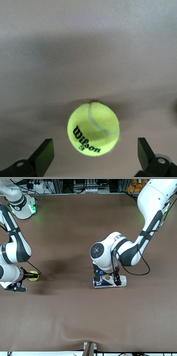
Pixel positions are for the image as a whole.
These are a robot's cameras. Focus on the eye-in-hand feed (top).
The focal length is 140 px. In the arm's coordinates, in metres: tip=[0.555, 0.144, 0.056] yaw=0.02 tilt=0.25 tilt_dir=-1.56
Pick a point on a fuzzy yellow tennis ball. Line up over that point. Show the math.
Fuzzy yellow tennis ball: at (94, 129)
Going straight down, the gripper lands at: (95, 140)
Gap right in the picture ~ -0.002 m
Gap up in the picture ~ 0.014 m
Picture right, in the arm's axes = (cos(yaw), sin(yaw)) = (cos(0.02), sin(0.02)) = (1.000, 0.020)
Picture up, in the arm's axes = (-sin(yaw), cos(yaw)) = (-0.020, 1.000)
Move = gap right * picture right + gap up * picture up = -0.002 * (1.000, 0.020) + 0.014 * (-0.020, 1.000) = (-0.002, 0.014) m
Target = tip + move = (0.555, 0.144) + (-0.002, 0.014) = (0.553, 0.158) m
Distance to move = sqrt((-0.002)**2 + 0.014**2) = 0.014 m
Lined up to begin with (within 0.02 m)? 0.014 < 0.02, so yes
